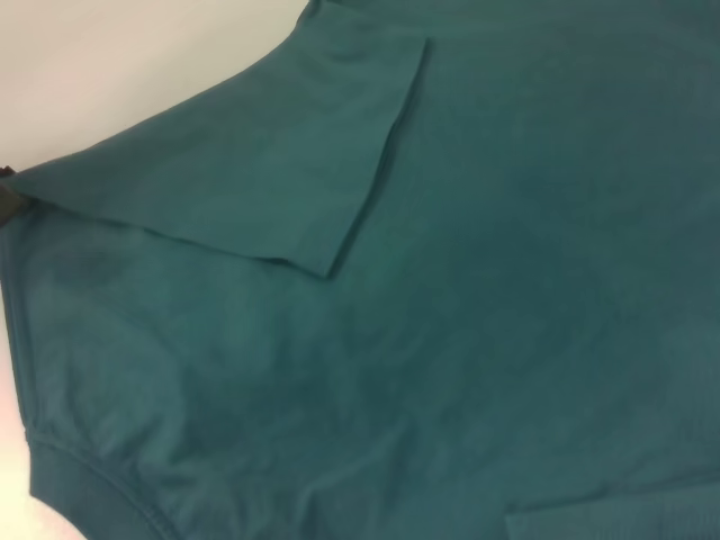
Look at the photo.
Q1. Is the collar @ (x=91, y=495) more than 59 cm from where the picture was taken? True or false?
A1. False

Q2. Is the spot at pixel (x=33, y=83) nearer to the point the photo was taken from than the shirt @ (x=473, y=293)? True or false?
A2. False

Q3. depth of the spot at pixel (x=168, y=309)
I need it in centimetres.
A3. 34.6 cm

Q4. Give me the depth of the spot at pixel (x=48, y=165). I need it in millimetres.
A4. 408 mm

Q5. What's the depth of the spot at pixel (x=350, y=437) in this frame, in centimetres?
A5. 29.4 cm

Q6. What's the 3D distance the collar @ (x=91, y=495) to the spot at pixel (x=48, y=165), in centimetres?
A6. 20.8 cm

